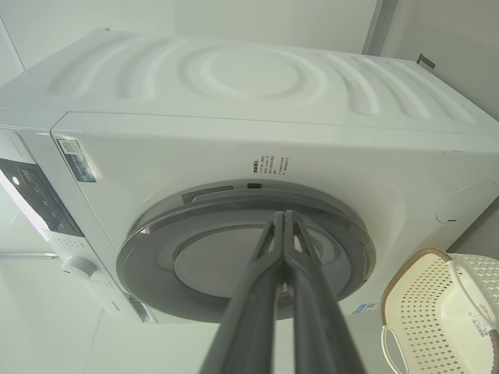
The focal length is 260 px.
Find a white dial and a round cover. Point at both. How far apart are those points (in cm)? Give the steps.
White dial: pixel (79, 267), depth ~ 44.1 cm
Round cover: pixel (466, 202), depth ~ 45.1 cm
Offset across the image ~ 69.5 cm
Depth offset = 45.1 - 44.1 = 1.0 cm
Distance = sqrt(offset across the image**2 + depth offset**2) = sqrt(69.5**2 + 1.0**2) = 69.5 cm
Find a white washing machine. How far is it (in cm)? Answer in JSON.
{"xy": [267, 88], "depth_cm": 42.9}
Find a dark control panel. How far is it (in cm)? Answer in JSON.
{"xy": [33, 192], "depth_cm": 33.4}
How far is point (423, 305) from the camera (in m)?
0.606
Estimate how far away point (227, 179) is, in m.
0.352
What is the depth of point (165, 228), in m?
0.364
